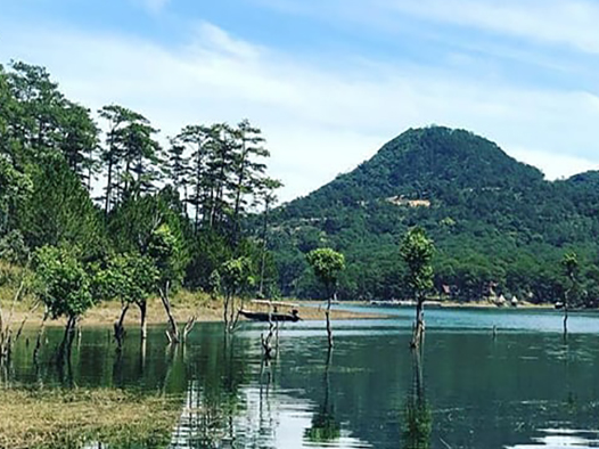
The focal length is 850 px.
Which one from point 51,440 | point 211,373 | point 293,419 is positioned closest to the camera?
point 51,440

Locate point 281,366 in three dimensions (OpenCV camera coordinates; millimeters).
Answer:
(-1157, 9418, 56728)

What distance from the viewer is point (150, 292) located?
7328 centimetres

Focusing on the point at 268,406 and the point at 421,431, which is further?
the point at 268,406

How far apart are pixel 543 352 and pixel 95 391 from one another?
1648 inches

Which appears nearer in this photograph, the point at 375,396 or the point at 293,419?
the point at 293,419

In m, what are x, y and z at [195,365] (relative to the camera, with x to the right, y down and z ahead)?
(-6.64, 9.02, 55.11)

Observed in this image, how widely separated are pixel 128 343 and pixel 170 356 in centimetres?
1153

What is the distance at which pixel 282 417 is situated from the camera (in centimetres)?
3504

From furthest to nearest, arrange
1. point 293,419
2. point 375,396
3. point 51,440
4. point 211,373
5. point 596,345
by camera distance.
point 596,345 → point 211,373 → point 375,396 → point 293,419 → point 51,440

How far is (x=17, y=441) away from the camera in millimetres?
26698

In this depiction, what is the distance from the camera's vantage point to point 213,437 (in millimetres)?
29489

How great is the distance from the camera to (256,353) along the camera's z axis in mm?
64979

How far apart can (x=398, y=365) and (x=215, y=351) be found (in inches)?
629

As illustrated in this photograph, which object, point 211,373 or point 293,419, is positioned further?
point 211,373

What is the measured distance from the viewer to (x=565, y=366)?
5720 centimetres

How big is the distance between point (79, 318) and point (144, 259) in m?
6.88

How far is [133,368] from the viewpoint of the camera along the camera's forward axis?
169 feet

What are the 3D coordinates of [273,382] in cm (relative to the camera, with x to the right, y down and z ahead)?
(-141, 878, 4758)

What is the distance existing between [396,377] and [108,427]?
2363cm

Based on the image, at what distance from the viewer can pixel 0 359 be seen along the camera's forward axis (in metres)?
51.7

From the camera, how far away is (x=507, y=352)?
68886mm

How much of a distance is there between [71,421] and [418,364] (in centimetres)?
3247
